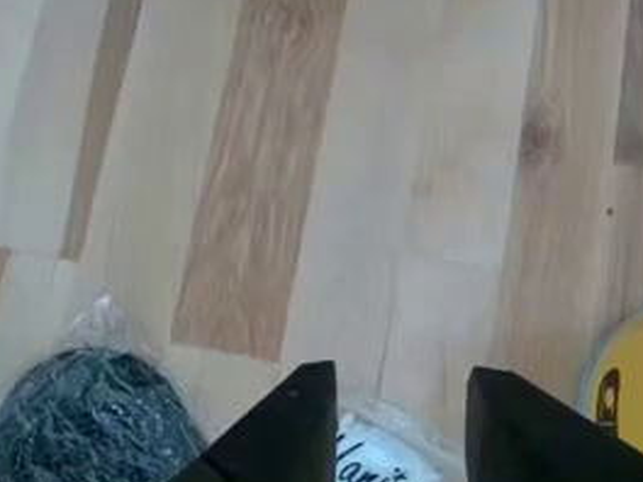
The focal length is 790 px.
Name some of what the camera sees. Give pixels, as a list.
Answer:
- clear bag [64, 449]

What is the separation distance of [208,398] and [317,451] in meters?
0.253

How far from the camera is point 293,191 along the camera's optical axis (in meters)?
0.343

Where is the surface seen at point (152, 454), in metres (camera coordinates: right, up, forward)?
(-0.065, -0.083, 0.305)

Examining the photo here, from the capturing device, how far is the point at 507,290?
0.340m

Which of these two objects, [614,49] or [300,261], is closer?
[300,261]

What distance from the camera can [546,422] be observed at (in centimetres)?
8.3

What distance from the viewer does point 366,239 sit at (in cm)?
34.1

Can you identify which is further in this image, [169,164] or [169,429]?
[169,164]

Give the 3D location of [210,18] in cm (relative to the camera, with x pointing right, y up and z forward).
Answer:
(-5.0, 10.0, 35.7)

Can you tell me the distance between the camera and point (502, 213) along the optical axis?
34.8 centimetres

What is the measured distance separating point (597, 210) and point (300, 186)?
0.435ft

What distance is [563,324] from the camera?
339mm

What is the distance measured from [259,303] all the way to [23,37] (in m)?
0.157

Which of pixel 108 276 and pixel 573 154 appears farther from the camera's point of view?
pixel 573 154

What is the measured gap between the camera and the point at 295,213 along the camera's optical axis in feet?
1.121

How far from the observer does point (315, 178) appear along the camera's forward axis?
0.345 metres

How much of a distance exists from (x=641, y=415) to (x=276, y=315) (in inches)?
5.77
